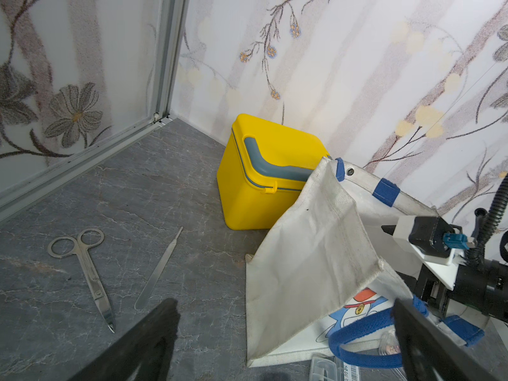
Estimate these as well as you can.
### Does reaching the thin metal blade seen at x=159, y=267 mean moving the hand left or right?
Left

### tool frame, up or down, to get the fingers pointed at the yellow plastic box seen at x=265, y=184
Down

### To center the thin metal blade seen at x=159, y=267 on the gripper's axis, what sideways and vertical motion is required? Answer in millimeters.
176mm to the left, 140mm down

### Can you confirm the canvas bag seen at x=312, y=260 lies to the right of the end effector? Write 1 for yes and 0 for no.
1

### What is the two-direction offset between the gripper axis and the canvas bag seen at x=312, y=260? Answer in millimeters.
32mm to the right, 95mm down

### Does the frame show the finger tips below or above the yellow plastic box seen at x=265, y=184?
Below

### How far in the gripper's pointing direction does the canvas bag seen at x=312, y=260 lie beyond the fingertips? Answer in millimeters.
Approximately 124mm

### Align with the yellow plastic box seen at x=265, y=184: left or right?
Left

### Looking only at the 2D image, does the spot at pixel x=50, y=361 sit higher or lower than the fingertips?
Lower

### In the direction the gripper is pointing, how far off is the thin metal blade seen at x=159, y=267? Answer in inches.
Approximately 6.2in

